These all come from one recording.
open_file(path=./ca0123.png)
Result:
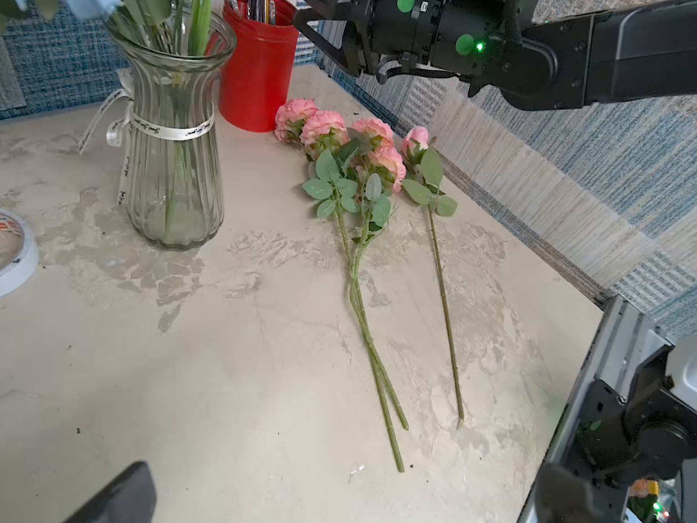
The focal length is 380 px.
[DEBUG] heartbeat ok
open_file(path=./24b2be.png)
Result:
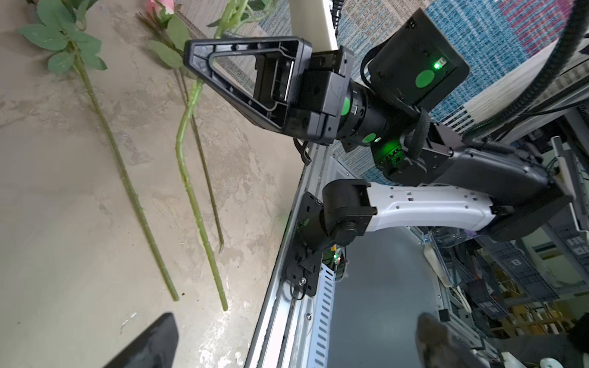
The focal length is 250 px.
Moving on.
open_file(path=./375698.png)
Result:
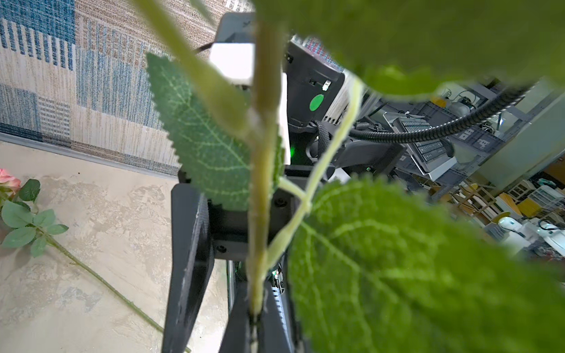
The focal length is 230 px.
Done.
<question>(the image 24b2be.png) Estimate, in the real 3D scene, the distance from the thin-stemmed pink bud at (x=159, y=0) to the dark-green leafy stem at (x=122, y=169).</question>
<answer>roughly 12.7 inches</answer>
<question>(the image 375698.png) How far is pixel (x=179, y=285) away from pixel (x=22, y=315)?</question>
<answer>roughly 16.8 inches</answer>
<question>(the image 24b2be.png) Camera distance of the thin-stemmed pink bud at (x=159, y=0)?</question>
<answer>roughly 18.0 inches</answer>
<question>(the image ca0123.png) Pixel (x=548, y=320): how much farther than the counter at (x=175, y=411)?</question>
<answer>roughly 8.6 inches</answer>
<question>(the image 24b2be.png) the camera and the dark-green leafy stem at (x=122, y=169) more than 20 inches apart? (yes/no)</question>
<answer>no</answer>
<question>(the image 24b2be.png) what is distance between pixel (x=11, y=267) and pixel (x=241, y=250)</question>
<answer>roughly 9.1 inches</answer>
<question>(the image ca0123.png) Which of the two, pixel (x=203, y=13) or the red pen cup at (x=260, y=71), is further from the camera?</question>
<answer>the red pen cup at (x=260, y=71)</answer>
